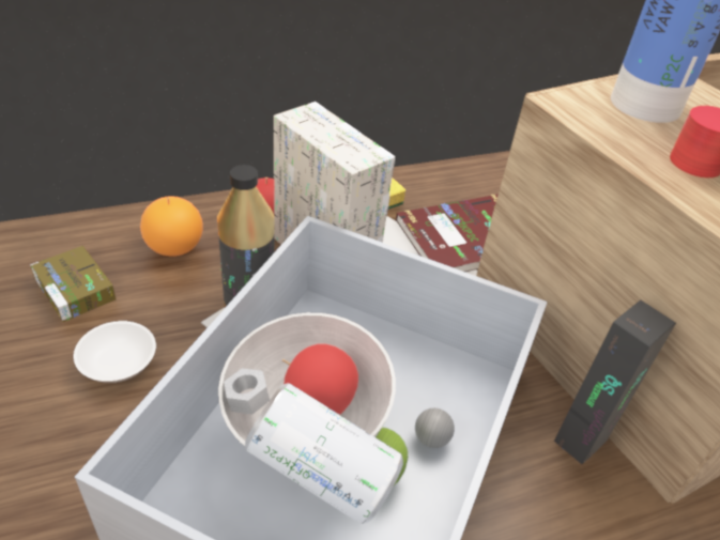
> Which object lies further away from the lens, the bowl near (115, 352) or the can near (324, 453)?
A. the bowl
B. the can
A. the bowl
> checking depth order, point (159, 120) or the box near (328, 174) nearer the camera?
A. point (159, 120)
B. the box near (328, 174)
B. the box near (328, 174)
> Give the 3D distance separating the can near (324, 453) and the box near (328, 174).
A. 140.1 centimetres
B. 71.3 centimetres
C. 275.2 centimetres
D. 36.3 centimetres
D. 36.3 centimetres
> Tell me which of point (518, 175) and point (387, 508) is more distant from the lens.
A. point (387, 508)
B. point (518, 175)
B. point (518, 175)
